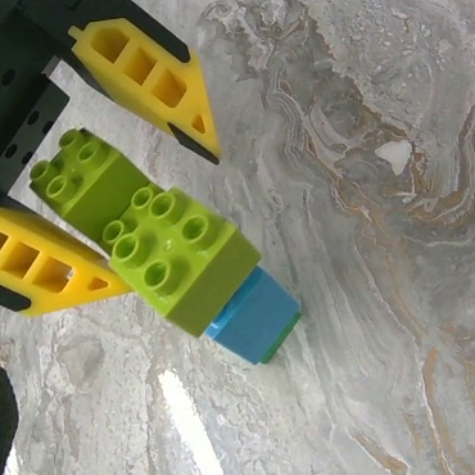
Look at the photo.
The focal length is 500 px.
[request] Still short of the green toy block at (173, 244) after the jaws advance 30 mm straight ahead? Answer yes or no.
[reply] yes
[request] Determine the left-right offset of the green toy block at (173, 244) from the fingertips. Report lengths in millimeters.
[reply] 23 mm left
